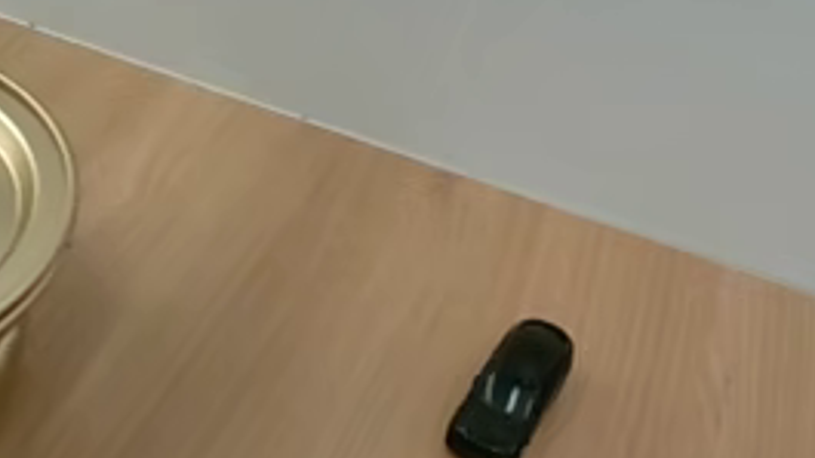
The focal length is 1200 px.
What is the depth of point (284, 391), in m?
0.43
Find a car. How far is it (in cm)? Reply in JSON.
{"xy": [524, 376], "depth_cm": 42.7}
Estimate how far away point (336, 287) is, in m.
0.47
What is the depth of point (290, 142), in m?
0.54
